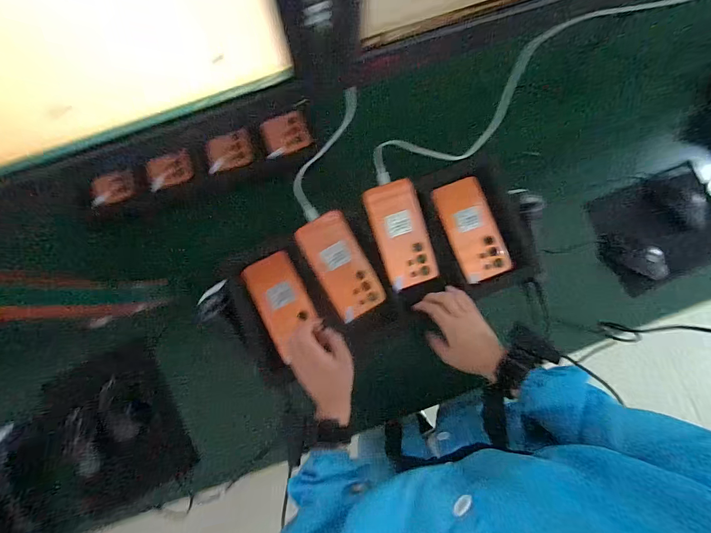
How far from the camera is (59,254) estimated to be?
557 mm

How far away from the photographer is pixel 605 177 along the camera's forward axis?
0.670 meters

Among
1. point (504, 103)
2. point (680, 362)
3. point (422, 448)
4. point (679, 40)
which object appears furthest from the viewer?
point (680, 362)

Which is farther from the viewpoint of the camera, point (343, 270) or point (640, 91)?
point (640, 91)

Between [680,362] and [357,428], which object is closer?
[357,428]

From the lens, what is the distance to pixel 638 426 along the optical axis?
0.352 m

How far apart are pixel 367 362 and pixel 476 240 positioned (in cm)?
31.8

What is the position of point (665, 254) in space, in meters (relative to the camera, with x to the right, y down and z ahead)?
(0.576, -0.023, 0.629)

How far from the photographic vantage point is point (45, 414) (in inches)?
24.39

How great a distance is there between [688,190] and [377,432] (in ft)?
2.453

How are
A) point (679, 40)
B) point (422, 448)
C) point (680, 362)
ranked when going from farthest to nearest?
point (680, 362), point (679, 40), point (422, 448)

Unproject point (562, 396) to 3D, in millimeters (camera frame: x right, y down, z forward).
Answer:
(247, 156, 405)

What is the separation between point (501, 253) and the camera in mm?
562

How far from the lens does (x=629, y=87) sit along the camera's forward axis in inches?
24.63

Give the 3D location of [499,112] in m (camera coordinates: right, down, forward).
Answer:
(0.196, -0.210, 0.463)

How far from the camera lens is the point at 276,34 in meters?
0.164

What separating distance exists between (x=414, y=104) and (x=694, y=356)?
5.001ft

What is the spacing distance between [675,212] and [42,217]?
1.108 m

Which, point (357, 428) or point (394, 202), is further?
point (357, 428)

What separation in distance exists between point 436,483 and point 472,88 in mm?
490

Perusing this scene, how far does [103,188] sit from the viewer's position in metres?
0.618

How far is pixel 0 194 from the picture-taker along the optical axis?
472mm

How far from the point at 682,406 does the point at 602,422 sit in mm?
1419
